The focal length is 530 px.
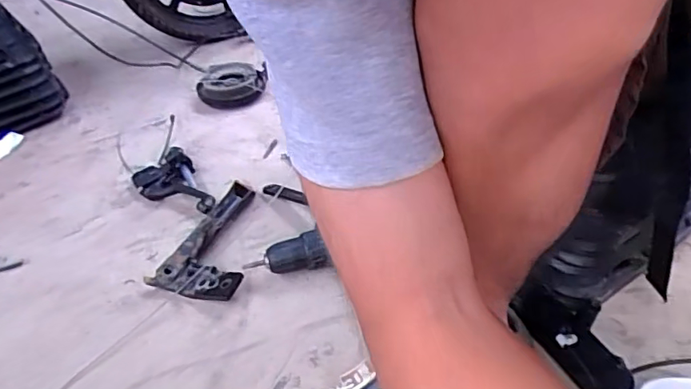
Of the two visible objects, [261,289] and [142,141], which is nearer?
[261,289]

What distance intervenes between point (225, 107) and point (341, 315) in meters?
0.527

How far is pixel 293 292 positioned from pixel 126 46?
3.036 ft

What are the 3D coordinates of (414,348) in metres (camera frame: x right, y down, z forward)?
(0.029, 0.064, 0.223)

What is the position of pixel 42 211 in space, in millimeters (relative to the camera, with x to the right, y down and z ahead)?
(-451, 26, 796)

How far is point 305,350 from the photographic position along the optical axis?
54.7 cm

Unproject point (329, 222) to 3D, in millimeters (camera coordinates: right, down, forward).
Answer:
(-7, 13, 241)

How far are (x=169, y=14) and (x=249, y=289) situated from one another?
2.538 ft

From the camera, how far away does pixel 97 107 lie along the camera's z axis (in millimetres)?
1018

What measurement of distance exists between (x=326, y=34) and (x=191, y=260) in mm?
481

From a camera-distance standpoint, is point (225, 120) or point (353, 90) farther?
point (225, 120)

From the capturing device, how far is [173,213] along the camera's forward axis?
0.746 m

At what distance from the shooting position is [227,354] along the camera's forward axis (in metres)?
0.557

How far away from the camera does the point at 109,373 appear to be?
54.6cm

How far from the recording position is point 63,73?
1.127 meters

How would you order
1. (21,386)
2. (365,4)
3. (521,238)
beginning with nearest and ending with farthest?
1. (365,4)
2. (521,238)
3. (21,386)

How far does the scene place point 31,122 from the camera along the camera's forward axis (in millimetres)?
972

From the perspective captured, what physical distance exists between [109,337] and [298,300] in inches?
8.14

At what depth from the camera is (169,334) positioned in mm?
579

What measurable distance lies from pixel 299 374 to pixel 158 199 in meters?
0.376

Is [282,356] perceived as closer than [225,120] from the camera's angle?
Yes

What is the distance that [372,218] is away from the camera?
222 mm

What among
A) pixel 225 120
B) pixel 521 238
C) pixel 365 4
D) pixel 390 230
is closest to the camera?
pixel 365 4
